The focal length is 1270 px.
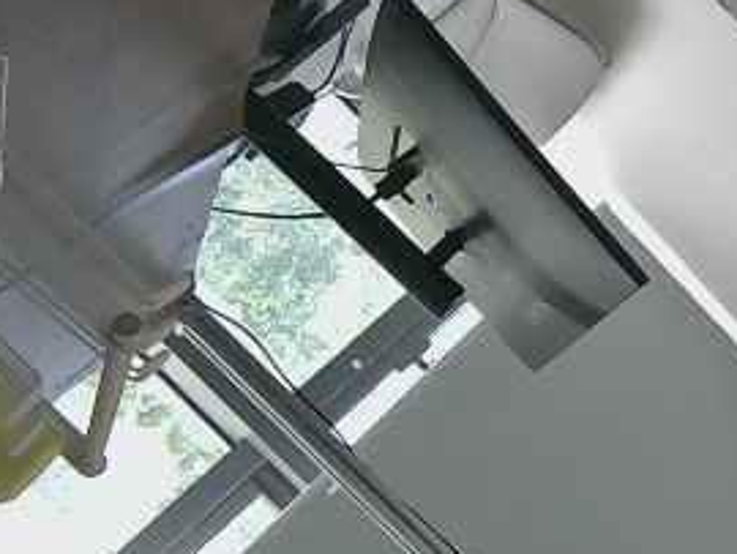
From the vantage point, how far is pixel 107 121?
3.036 feet

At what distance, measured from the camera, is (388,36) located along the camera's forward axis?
43.02 inches

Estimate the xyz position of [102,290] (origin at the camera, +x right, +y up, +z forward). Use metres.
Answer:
(-0.132, -0.008, 0.664)

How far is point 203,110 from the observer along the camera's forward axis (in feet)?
3.44

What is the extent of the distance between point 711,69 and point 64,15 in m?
1.86

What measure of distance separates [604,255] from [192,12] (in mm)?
369

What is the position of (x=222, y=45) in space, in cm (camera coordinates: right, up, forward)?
(-10.4, 16.9, 97.1)

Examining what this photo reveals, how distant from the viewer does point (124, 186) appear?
41.33 inches

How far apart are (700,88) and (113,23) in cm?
184.3

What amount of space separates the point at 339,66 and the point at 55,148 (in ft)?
2.46

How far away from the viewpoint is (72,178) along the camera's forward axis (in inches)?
37.76

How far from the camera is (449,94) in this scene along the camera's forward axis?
3.503 feet

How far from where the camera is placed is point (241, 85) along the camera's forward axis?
42.09 inches

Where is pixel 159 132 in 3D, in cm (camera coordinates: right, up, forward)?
(-15.6, 10.9, 101.5)

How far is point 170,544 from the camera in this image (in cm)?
268.1

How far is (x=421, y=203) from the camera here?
132.6cm
